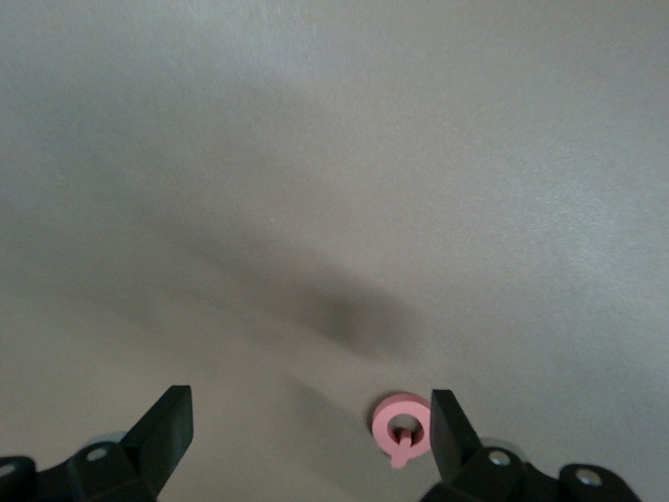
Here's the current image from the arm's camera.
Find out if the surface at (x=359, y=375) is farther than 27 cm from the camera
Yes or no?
no
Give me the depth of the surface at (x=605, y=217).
17.6 cm
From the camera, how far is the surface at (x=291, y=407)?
21.1 cm
